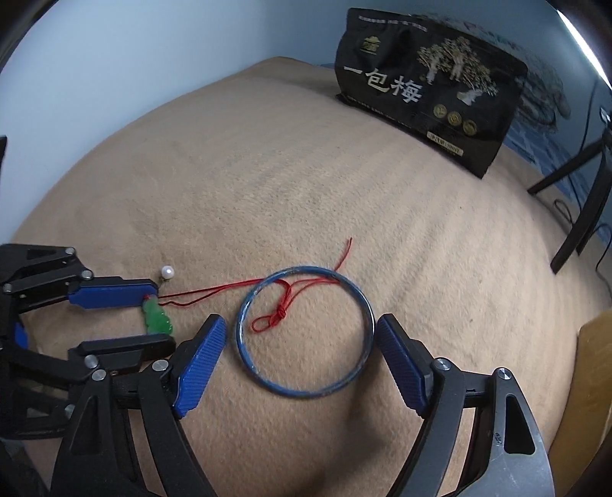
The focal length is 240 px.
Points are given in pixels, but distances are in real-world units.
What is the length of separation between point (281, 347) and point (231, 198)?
110mm

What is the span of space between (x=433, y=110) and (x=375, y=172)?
12.4 centimetres

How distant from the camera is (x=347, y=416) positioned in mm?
88

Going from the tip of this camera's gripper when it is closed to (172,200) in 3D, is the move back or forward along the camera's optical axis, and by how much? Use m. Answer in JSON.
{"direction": "forward", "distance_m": 0.035}

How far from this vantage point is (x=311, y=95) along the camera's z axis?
0.284 metres

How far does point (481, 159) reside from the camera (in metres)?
0.181

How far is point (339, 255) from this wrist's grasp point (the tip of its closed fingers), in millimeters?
42

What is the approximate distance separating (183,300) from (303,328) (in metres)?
0.069

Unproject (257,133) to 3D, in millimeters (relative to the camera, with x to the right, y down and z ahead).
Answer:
(-44, -123, 215)

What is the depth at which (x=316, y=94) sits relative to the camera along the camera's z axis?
28.7cm

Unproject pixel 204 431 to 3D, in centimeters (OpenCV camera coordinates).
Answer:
(-4.6, 8.5, 8.2)

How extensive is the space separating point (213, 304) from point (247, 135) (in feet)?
0.577

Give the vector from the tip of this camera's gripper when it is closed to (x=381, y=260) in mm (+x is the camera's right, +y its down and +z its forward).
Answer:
(47, -33, 5)

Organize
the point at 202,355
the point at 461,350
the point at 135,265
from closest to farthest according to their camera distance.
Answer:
the point at 202,355 < the point at 461,350 < the point at 135,265

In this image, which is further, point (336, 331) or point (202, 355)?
point (336, 331)

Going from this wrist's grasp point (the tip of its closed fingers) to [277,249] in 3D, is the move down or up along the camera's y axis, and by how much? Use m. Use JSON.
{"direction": "up", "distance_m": 0.040}

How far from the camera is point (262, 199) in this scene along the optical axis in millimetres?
162

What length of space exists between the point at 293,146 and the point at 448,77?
0.622 feet

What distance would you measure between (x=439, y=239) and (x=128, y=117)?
47.3 centimetres

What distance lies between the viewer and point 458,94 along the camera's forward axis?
16.1 cm

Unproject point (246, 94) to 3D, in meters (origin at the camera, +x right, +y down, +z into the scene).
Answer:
(-0.083, -0.244, 0.291)

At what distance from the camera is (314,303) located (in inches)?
4.73

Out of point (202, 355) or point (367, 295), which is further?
point (367, 295)

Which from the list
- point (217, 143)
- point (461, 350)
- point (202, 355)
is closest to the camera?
point (202, 355)

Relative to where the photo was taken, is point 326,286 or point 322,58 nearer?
point 326,286

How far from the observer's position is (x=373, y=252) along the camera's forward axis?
138mm

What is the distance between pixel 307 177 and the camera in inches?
6.90
